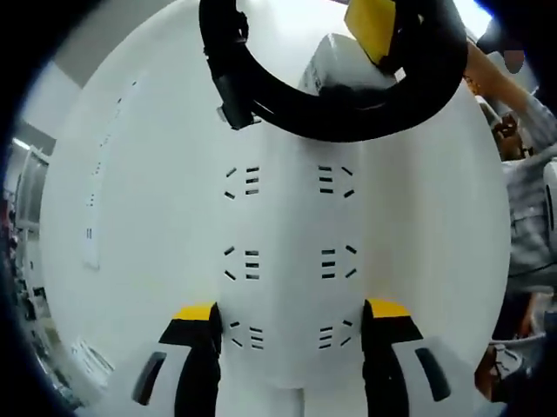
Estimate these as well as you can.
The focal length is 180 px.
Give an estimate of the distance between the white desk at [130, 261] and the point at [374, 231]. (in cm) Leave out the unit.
21.6

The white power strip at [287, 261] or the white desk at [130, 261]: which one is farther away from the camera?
white desk

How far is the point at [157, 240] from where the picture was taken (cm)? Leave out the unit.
12.7

